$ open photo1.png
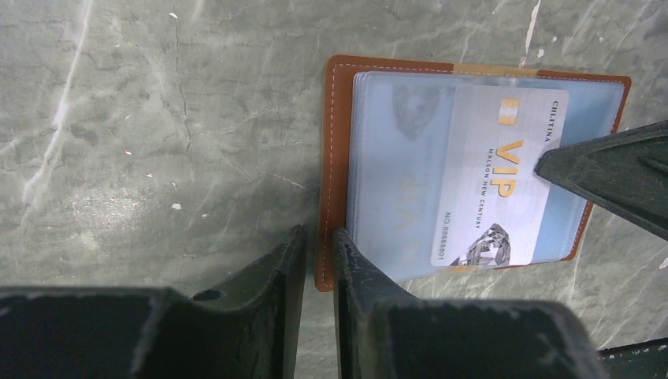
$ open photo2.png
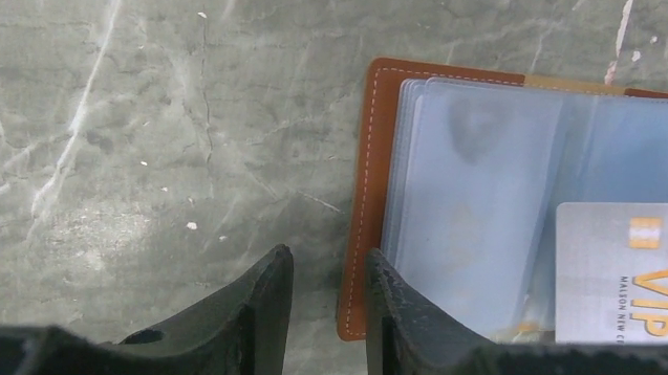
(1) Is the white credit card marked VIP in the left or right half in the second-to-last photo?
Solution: right
